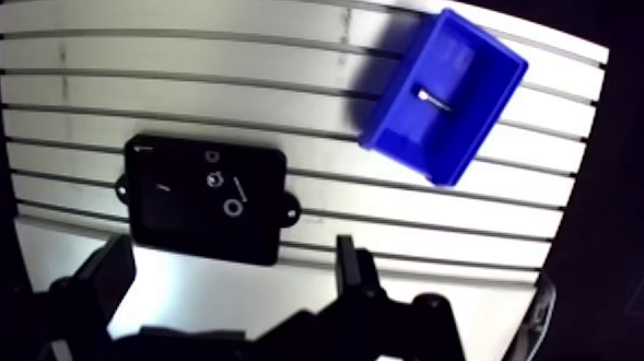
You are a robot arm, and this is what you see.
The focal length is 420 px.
the depth at pixel (242, 11)? In centimeters, please. Answer: approximately 42.1 cm
So how far away from us is pixel (12, 55) in this picture? In centimeters, please. Answer: approximately 43.2 cm
what is distance of pixel (559, 239) to the camera
In centimeters, please. Answer: approximately 153.3 cm
Give the depth of pixel (80, 107) relative to the camera. In centimeters, please. Answer: approximately 46.8 cm
Which one's further back, pixel (250, 65) or pixel (74, 223)? Answer: pixel (74, 223)
Distance of pixel (476, 148) from the lens? In centimeters, please. Answer: approximately 40.0 cm
